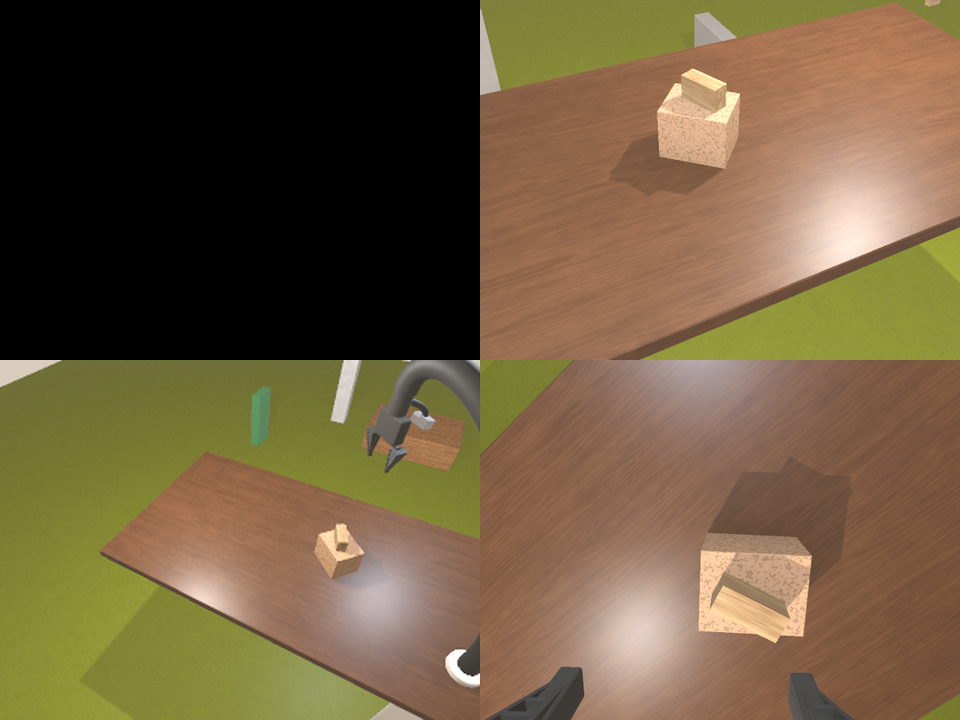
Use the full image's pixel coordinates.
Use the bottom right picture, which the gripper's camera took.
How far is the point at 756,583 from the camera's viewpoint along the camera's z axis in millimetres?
368

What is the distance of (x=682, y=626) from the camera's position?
48.4 cm

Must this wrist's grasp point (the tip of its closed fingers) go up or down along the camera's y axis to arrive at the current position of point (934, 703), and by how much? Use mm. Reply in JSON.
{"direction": "down", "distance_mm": 187}

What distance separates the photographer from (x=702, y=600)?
0.374m

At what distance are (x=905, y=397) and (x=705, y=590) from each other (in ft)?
1.068

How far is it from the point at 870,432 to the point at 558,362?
49.03 inches

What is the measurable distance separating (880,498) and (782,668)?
0.268m

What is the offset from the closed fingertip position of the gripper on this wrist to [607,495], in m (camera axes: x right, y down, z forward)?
(-0.134, -0.105, 0.333)

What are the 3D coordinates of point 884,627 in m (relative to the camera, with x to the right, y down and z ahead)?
(0.226, 0.121, 0.475)

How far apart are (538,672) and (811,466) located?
0.483m

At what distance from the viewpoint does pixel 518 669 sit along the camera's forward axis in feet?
1.668

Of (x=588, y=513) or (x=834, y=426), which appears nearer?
(x=834, y=426)

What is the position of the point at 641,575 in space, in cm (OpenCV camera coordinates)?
(-10.7, 4.7, 46.9)

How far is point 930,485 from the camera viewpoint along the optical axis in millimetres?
430

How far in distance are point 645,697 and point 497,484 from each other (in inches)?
14.12

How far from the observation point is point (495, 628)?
0.495 metres

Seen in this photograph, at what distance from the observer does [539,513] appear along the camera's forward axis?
45.5 cm

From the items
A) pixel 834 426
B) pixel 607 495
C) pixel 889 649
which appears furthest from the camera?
pixel 889 649

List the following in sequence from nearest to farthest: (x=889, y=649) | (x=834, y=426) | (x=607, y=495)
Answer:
(x=834, y=426) → (x=607, y=495) → (x=889, y=649)

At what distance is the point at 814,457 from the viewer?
1.402ft

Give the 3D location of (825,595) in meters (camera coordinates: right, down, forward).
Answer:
(0.142, 0.075, 0.467)

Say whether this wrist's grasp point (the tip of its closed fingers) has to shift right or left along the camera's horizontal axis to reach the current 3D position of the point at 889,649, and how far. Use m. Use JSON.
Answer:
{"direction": "right", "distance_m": 0.246}

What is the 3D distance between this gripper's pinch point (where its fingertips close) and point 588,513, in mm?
385

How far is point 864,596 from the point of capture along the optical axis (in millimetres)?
465

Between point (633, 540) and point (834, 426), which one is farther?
point (633, 540)

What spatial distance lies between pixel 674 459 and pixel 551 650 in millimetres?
327

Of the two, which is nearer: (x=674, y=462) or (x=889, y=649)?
(x=674, y=462)
